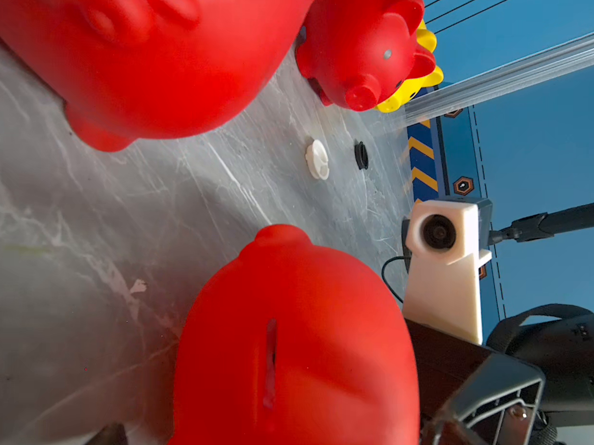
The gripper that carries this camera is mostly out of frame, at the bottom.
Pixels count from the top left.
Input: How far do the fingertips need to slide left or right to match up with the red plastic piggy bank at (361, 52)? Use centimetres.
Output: right: 6.3 cm
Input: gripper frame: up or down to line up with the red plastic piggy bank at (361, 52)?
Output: up
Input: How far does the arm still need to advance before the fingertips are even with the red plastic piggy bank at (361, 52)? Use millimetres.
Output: roughly 249 mm
